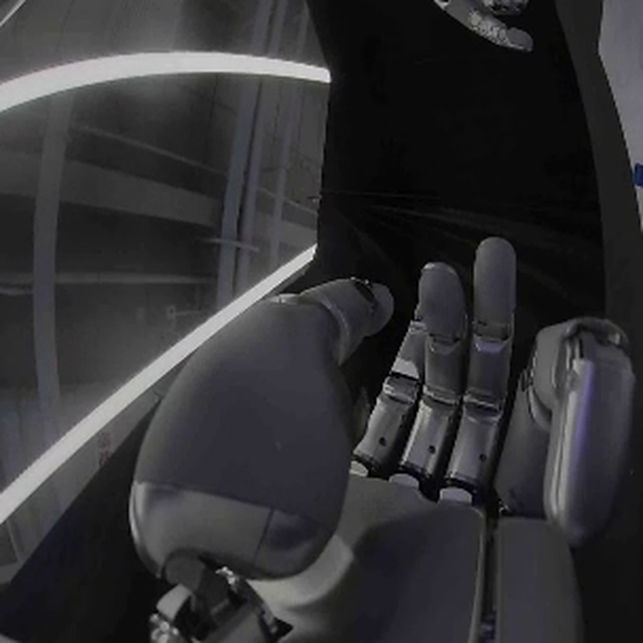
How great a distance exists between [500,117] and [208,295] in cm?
243.3

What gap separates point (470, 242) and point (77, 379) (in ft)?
8.383

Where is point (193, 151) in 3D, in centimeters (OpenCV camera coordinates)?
(-110.2, -115.0, 218.0)

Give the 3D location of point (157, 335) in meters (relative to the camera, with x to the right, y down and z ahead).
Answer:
(-1.432, 0.104, 2.318)

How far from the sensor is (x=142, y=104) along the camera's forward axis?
168.3cm

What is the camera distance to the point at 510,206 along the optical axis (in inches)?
36.39

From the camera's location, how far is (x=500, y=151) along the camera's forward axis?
0.908 meters

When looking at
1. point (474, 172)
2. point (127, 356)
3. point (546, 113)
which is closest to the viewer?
point (546, 113)

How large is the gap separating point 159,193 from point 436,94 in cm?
196.1

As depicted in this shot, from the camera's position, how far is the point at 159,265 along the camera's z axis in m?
2.145

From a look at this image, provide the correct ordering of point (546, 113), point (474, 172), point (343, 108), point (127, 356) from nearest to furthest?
point (546, 113) < point (474, 172) < point (343, 108) < point (127, 356)

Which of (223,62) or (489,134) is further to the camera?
(223,62)

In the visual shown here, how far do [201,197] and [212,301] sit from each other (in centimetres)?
74.8

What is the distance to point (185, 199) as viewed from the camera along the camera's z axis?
2.170 meters

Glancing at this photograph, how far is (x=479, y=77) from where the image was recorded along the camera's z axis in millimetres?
884

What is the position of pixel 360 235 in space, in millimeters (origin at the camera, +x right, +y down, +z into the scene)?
(174, -306, 1264)

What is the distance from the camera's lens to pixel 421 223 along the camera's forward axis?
1.116 metres

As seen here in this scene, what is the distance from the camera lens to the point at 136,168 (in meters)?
1.784

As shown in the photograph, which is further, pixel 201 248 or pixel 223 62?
pixel 201 248

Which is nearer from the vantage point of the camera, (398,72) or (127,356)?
(398,72)

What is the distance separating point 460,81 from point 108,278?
90.86 inches

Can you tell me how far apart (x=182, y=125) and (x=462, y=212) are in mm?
2190

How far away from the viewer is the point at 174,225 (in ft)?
7.140
